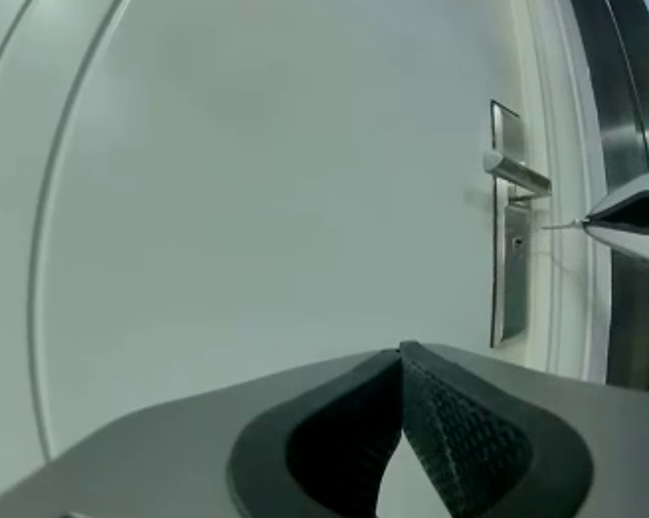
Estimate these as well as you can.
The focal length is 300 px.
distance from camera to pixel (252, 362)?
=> It's about 23.2 centimetres away.
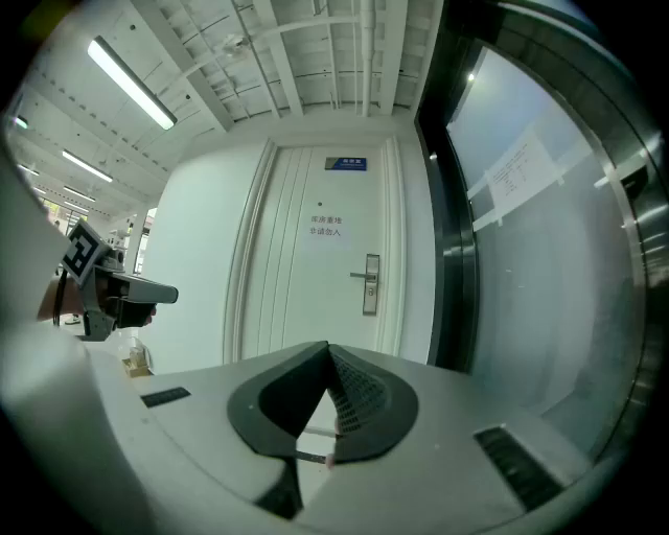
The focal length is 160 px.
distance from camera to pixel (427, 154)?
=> It's about 89.8 centimetres away.
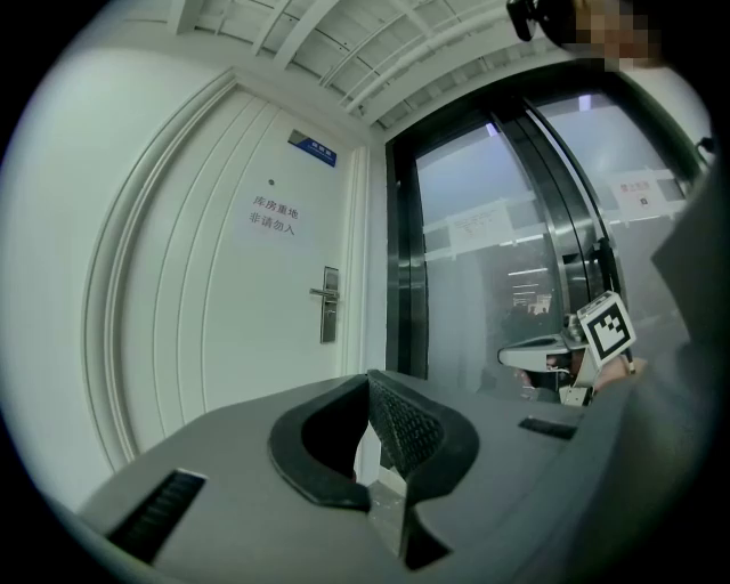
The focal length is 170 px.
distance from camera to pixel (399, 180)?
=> It's about 116.1 centimetres away.
